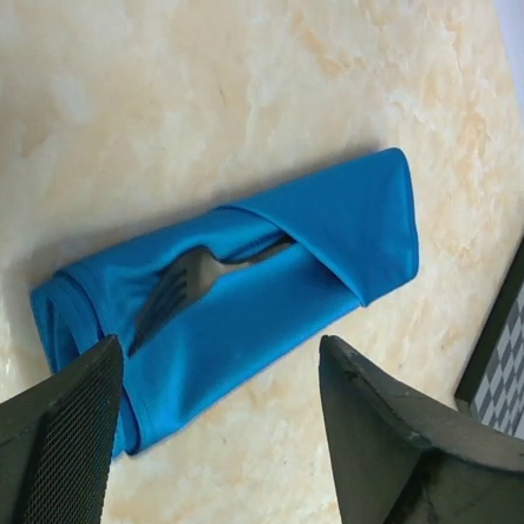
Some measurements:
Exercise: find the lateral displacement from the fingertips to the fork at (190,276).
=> 1.3 cm left
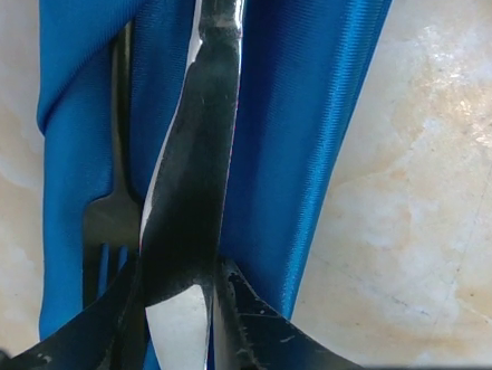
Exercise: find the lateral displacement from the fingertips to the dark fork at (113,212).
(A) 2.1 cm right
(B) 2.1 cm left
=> B
